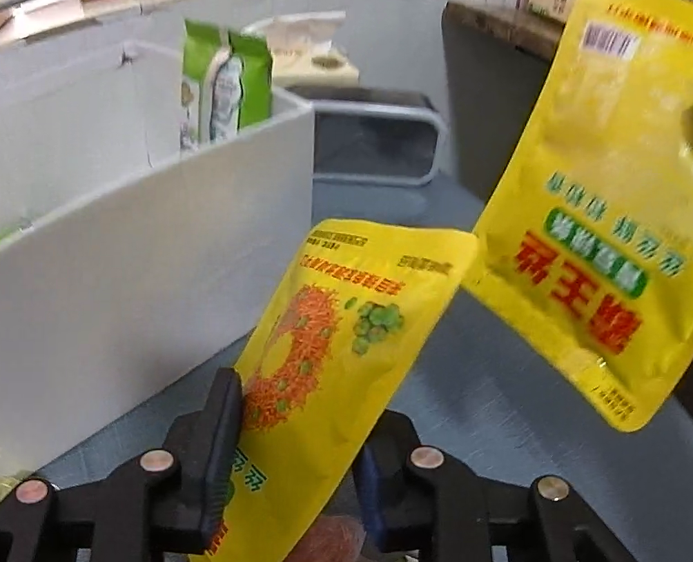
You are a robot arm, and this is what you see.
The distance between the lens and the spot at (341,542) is 141 millimetres.
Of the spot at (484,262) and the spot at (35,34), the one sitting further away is the spot at (35,34).
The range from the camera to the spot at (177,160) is 131 millimetres.
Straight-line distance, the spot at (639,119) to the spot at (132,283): 177 millimetres.
